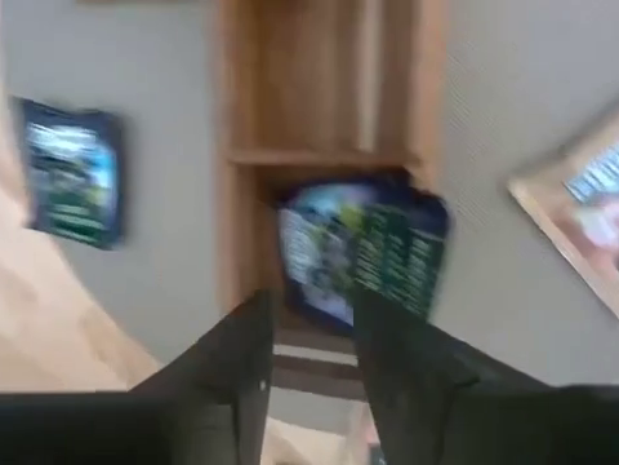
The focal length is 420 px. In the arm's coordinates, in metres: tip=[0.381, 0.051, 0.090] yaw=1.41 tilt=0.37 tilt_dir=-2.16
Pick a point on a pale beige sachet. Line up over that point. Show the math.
Pale beige sachet: at (606, 199)
Where the gripper would land: (349, 261)
Offset right in the image ≈ 0.092 m
Offset up in the image ≈ 0.022 m
Image right, in the arm's axes = (cos(yaw), sin(yaw)) = (cos(1.41), sin(1.41)) = (0.160, 0.987)
Image up, in the arm's axes = (-sin(yaw), cos(yaw)) = (-0.987, 0.160)
Move = offset right × image right + offset up × image up = 0.092 × (0.160, 0.987) + 0.022 × (-0.987, 0.160) = (-0.007, 0.094) m
Goal = tip + move = (0.381, 0.051) + (-0.007, 0.094) = (0.374, 0.145) m
Distance to move = √((-0.007)² + 0.094²) = 0.094 m
Lined up before moving (within 0.02 m)? 0.094 ≥ 0.02, so no
